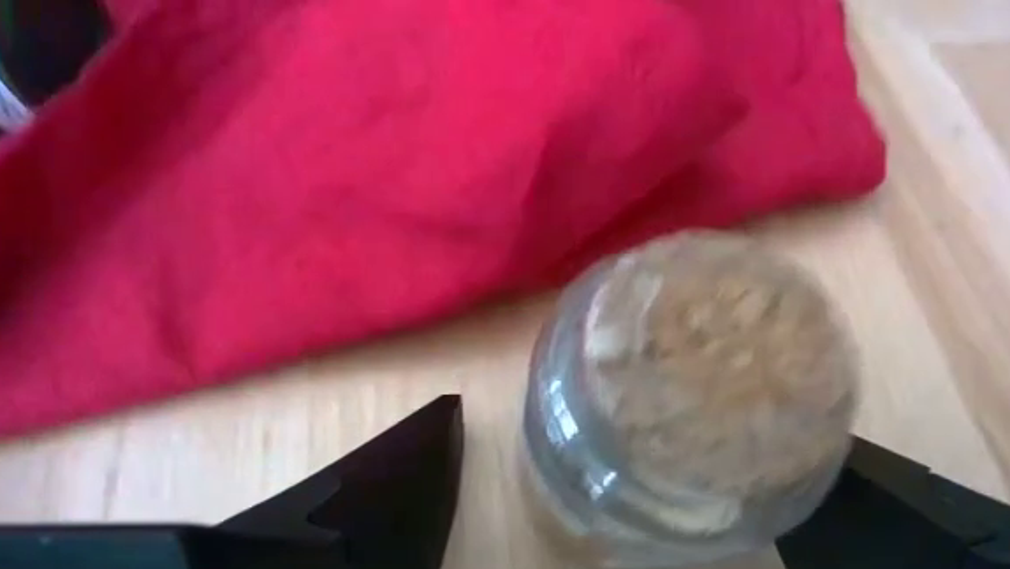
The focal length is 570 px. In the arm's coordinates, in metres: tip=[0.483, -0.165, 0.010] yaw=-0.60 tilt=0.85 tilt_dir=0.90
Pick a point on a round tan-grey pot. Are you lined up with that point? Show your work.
Round tan-grey pot: pixel (692, 414)
Where the gripper would land if lowered straight down: (590, 421)
Offset right in the picture ≈ 0.004 m
Offset up in the picture ≈ -0.014 m
Picture right, in the arm's axes = (cos(yaw), sin(yaw)) = (cos(-0.60), sin(-0.60)) = (0.825, -0.565)
Picture up, in the arm's axes = (-sin(yaw), cos(yaw)) = (0.565, 0.825)
Move = offset right × picture right + offset up × picture up = 0.004 × (0.825, -0.565) + (-0.014) × (0.565, 0.825) = (-0.005, -0.014) m
Target = tip + move = (0.483, -0.165) + (-0.005, -0.014) = (0.478, -0.179) m
Distance to move = √((-0.005)² + (-0.014)²) = 0.015 m
Lined up (within 0.02 m)? 0.015 < 0.02, so yes
